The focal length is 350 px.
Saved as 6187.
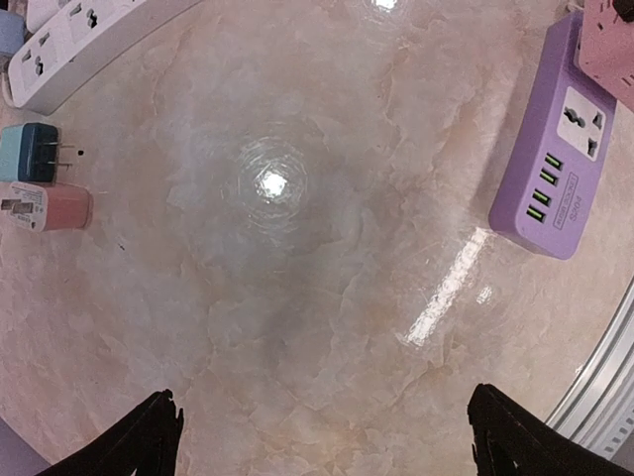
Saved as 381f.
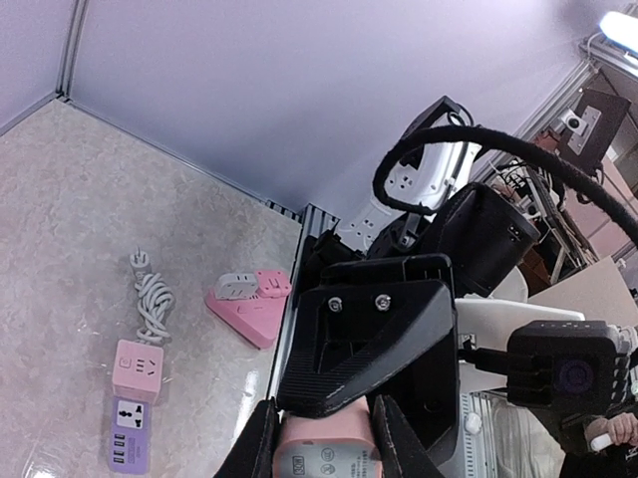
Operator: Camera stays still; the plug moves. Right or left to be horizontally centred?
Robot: right
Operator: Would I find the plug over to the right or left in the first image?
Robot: left
